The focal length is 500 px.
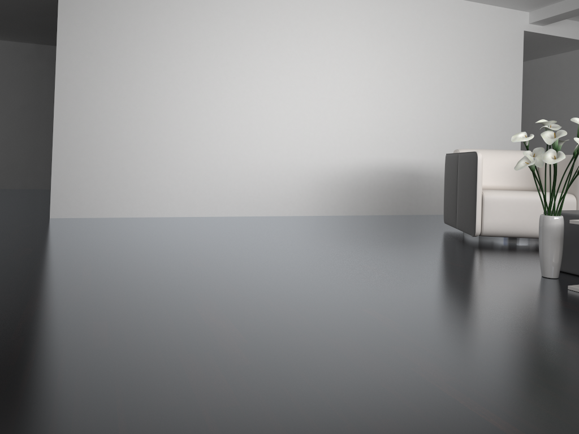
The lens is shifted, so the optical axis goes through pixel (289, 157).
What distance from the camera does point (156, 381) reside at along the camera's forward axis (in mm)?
1185

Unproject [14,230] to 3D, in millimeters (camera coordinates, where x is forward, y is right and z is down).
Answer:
(3457, -1910, 511)

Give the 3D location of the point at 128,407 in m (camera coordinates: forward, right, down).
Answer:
(1.06, -0.34, 0.53)

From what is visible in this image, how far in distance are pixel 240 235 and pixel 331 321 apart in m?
1.97

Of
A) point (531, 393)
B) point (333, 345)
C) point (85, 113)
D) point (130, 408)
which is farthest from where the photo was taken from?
point (85, 113)

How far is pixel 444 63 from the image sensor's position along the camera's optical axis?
5701 mm

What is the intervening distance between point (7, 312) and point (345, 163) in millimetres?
3918

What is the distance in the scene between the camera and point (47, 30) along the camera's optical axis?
691 cm

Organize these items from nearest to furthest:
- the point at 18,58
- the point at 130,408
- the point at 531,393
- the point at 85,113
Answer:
the point at 130,408, the point at 531,393, the point at 85,113, the point at 18,58

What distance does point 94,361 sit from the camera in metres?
1.29

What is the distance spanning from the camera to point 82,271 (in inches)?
90.4

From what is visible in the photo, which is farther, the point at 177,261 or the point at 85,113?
the point at 85,113

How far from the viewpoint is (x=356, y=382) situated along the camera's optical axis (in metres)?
1.22

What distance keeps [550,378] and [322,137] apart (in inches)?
156

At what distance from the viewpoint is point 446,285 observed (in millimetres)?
2262

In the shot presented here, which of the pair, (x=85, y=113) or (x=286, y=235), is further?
(x=85, y=113)

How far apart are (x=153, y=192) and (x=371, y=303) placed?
3.04 metres

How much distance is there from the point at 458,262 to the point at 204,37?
3098mm

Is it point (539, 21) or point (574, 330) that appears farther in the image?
point (539, 21)

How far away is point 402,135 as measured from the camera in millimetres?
5499

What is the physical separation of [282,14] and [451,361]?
4.16 meters

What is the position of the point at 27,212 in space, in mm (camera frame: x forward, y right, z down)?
(4612, -2422, 509)

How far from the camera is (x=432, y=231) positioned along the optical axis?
4129mm
